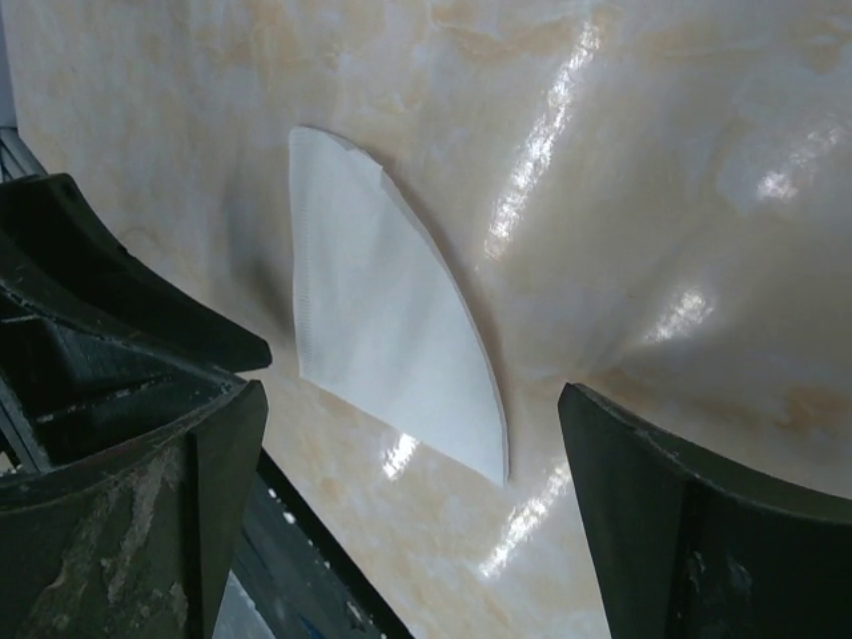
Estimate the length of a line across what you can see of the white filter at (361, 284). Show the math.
Real size ≈ 13.6 cm
Edges: (299, 128), (425, 442)
Size in pixels = √((425 - 299)² + (442 - 128)²) = 338 px
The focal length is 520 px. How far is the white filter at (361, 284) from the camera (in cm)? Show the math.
Depth = focal length × real size / size in pixels = 520 × 13.6 / 338 = 20.9 cm
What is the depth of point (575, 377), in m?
0.156
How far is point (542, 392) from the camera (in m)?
0.166
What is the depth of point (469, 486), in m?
0.199
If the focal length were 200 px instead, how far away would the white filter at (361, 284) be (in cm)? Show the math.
Depth = focal length × real size / size in pixels = 200 × 13.6 / 338 = 8.0 cm
